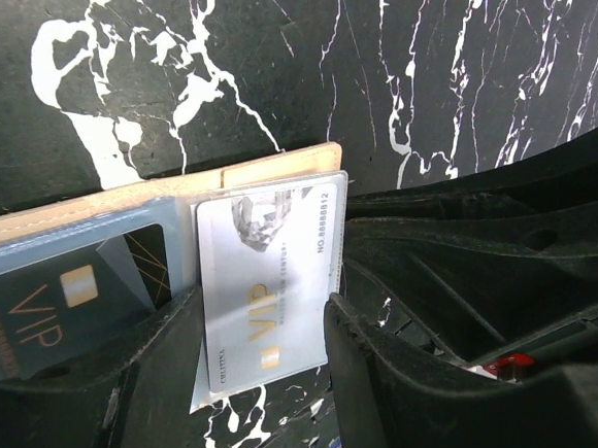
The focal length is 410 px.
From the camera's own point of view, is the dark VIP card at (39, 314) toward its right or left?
left
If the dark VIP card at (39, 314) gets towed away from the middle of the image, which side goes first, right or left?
left
